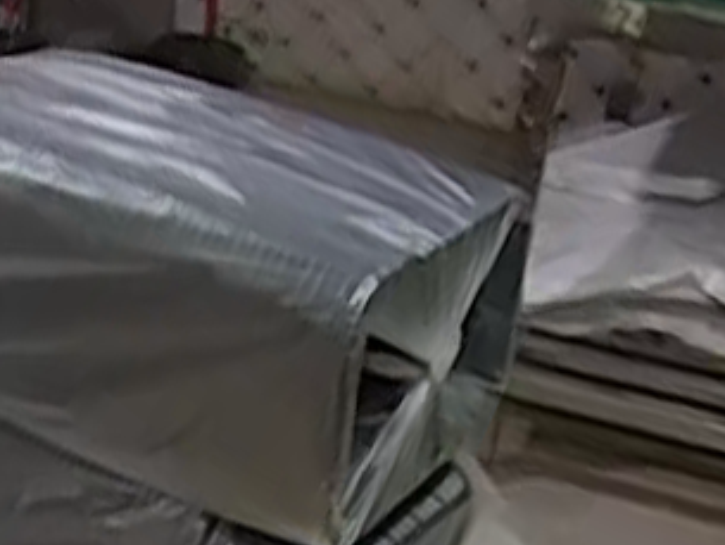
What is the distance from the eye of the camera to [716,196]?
2738 mm

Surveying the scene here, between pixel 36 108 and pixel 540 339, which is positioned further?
pixel 540 339

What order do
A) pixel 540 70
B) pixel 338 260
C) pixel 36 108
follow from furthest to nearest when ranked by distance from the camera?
pixel 540 70 → pixel 36 108 → pixel 338 260

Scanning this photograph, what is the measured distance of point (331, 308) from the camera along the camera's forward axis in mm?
617

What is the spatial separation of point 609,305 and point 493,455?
1.071 ft

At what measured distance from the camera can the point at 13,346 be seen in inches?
27.08

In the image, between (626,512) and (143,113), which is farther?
(626,512)

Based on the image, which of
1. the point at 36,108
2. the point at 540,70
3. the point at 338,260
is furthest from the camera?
the point at 540,70

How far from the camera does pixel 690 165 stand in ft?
8.978

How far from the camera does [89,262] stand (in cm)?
65.0

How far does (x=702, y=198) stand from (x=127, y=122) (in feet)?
7.215

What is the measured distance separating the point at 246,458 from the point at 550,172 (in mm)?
2341

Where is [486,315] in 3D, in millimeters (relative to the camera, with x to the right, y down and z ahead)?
(59, 21, 763)

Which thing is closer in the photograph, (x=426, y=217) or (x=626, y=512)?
(x=426, y=217)

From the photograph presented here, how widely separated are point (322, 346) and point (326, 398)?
2.3cm

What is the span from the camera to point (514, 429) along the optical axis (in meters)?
2.692

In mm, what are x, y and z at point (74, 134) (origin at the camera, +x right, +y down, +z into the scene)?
(-127, -61, 708)

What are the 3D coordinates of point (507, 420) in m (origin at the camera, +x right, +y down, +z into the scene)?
(0.244, 0.248, 2.678)

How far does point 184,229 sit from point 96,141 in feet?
0.283

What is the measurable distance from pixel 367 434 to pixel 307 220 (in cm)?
10.4

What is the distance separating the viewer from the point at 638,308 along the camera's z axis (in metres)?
2.709

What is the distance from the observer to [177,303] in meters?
0.642

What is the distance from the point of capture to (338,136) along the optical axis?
0.760m
